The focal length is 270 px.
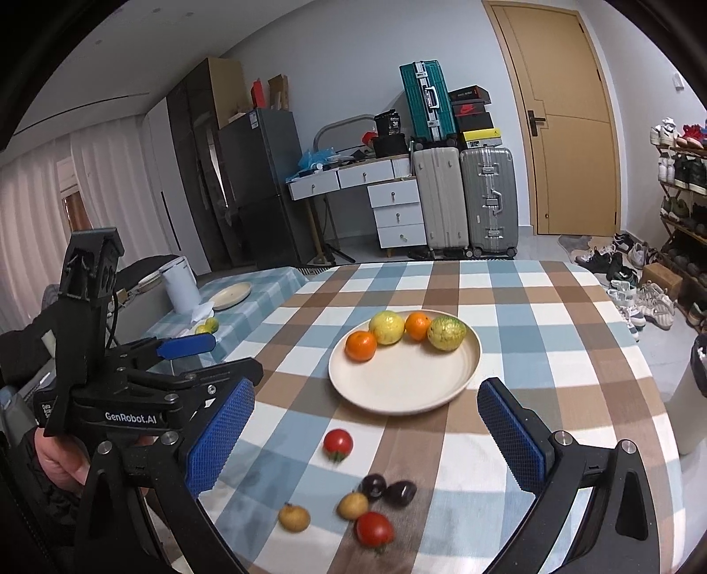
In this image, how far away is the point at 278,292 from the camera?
1.05 metres

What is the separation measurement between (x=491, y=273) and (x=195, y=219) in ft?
11.22

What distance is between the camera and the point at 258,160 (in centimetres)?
204.8

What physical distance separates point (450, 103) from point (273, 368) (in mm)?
2210

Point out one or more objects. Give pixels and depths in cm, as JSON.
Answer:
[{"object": "cream plate", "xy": [398, 384], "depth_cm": 33.3}, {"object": "door", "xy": [561, 124], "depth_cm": 160.5}, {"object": "empty plate", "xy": [231, 295], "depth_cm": 100.4}, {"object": "tan round fruit", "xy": [352, 506], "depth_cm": 18.5}, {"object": "checked tablecloth", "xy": [553, 336], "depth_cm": 33.6}, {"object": "side table", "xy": [248, 309], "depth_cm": 88.7}]

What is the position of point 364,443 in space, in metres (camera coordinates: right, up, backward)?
(-0.001, -0.150, -0.267)

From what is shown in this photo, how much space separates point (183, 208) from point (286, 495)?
3.68m

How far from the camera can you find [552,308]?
1.285 feet

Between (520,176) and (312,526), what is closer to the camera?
(312,526)

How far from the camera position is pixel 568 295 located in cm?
41.0

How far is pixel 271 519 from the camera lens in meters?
0.19

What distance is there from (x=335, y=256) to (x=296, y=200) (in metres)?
0.66

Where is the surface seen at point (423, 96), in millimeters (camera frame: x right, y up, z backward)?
(423, 1557, -1542)

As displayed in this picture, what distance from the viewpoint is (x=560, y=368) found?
282 millimetres

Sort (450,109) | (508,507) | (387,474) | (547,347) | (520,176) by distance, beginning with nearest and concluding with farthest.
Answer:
(508,507) → (387,474) → (547,347) → (450,109) → (520,176)

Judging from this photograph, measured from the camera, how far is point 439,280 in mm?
570

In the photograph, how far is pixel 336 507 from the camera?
20.2 centimetres

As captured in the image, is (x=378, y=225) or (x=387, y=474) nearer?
(x=387, y=474)
